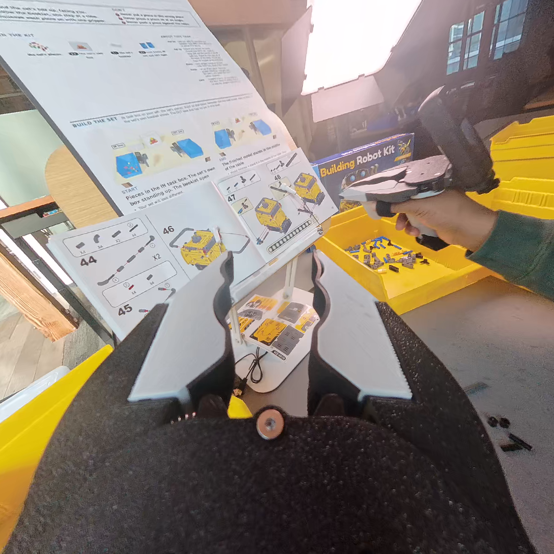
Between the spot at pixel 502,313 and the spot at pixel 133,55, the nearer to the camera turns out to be the spot at pixel 133,55.
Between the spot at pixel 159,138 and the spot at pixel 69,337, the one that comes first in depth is the spot at pixel 159,138.
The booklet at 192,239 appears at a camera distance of 27.8 cm.
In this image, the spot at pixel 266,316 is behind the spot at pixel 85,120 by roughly 22.3 cm.
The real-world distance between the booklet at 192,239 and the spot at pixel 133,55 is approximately 25.5 cm.
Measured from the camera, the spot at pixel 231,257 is 13.6 cm away.
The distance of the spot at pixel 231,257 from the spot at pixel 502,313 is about 43.4 cm.
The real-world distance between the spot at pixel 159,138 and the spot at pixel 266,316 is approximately 33.4 cm.
